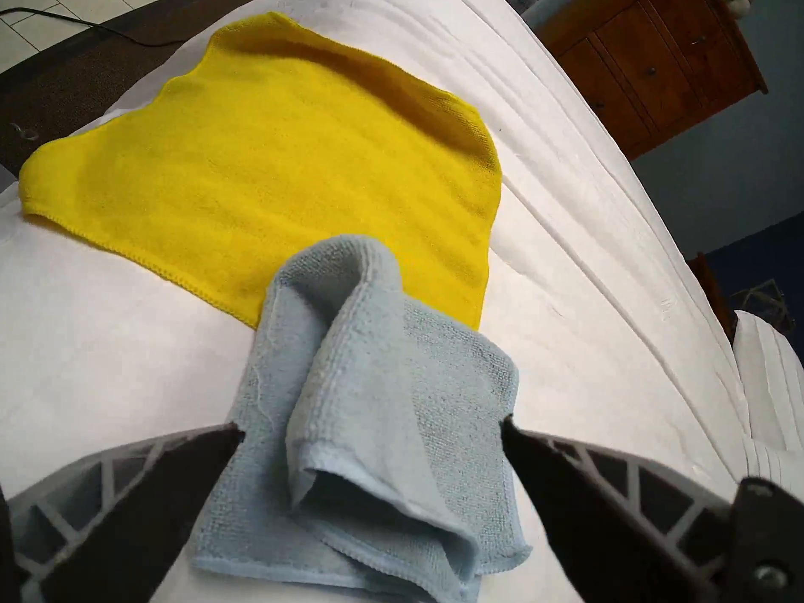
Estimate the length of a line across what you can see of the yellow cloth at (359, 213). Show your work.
Real size ≈ 24.4 cm
Edge pixels: (146, 106), (487, 278)
Size in pixels = √((487 − 146)² + (278 − 106)²) = 382 px
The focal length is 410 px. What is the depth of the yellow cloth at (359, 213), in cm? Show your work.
Depth = focal length × real size / size in pixels = 410 × 24.4 / 382 = 26.2 cm
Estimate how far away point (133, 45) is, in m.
1.084
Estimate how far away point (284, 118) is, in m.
0.243
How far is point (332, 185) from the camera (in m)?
0.233
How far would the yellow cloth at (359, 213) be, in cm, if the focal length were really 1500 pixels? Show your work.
Depth = focal length × real size / size in pixels = 1500 × 24.4 / 382 = 95.8 cm
